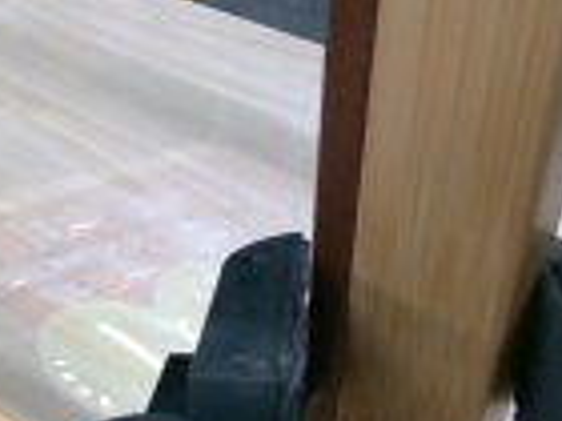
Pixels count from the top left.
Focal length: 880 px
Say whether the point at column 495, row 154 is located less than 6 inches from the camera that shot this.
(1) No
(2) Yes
2
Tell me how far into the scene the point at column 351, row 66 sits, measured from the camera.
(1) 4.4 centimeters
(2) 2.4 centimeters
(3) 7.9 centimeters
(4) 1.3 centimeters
3
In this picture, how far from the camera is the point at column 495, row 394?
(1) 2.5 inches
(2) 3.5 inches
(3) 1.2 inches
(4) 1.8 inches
2
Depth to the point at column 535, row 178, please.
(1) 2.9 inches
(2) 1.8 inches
1
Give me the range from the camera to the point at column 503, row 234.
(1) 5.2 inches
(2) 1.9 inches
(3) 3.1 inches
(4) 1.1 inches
3
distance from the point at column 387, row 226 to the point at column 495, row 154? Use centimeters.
1.4 centimeters.
